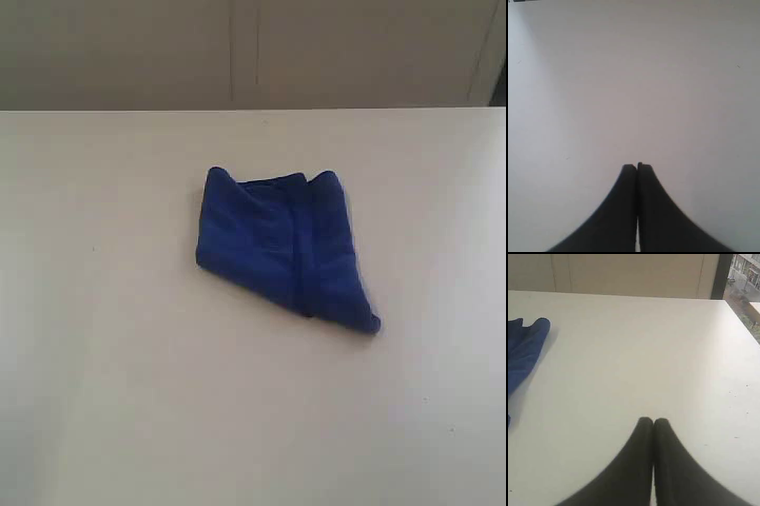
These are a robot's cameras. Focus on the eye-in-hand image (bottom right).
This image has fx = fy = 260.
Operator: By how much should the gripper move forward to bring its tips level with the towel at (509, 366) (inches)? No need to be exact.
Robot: Approx. 11in.
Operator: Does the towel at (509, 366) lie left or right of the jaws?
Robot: Left.
